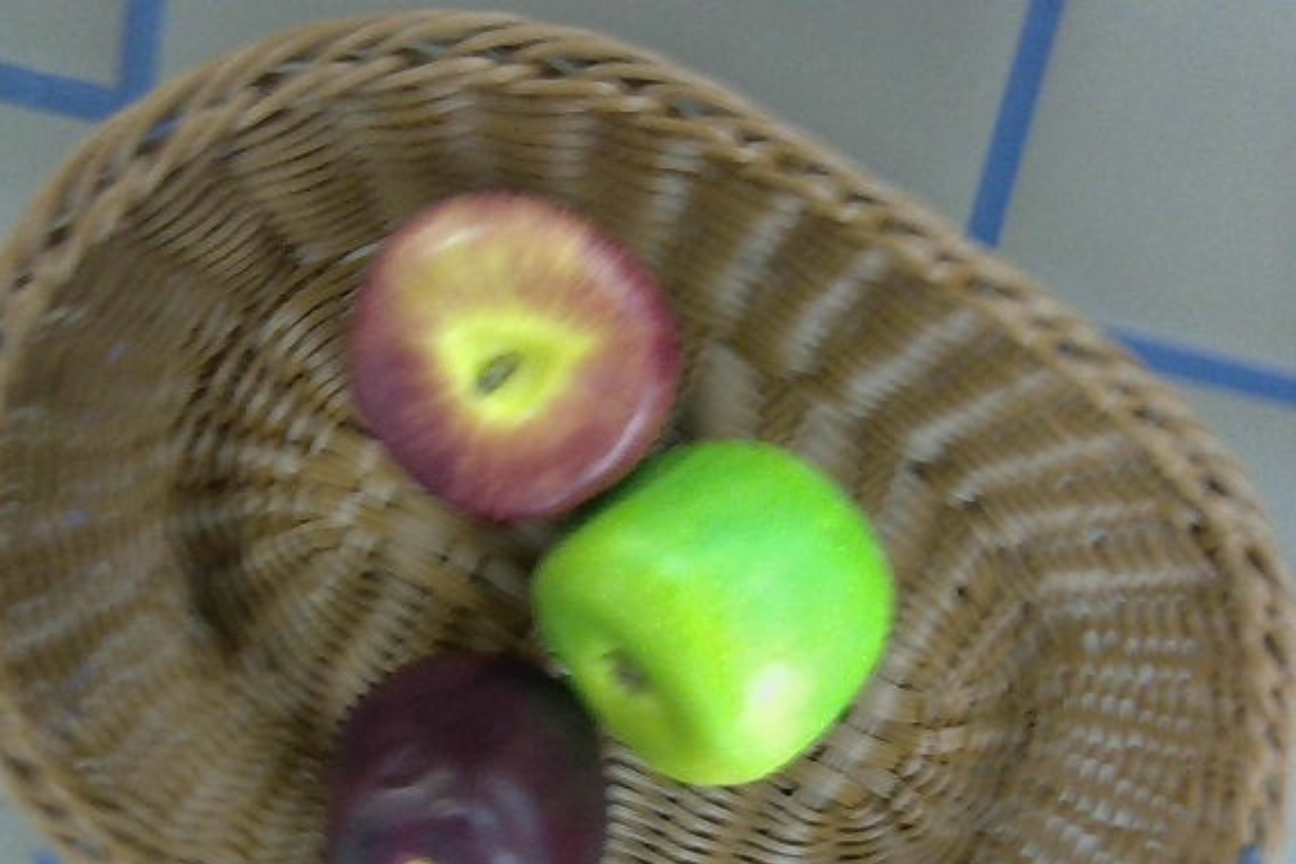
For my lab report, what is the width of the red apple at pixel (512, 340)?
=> 7.0 centimetres
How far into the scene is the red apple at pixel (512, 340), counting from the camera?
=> 22.4 centimetres
